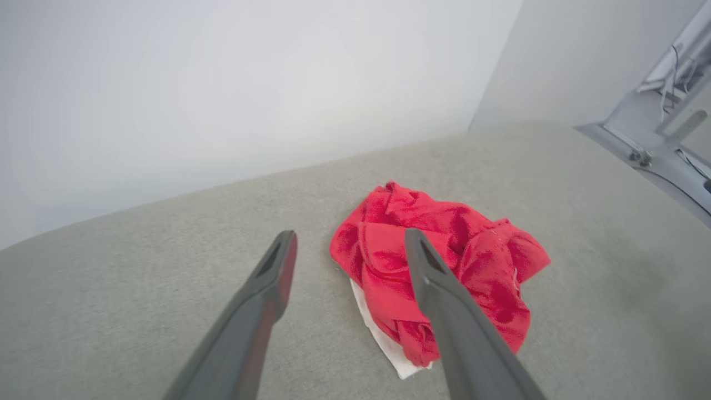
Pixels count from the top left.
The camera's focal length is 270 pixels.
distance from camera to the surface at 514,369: 2.1 inches
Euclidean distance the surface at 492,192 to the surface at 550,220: 3.4 inches
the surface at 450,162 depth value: 17.9 inches
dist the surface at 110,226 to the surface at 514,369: 18.0 inches
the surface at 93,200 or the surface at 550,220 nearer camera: the surface at 550,220
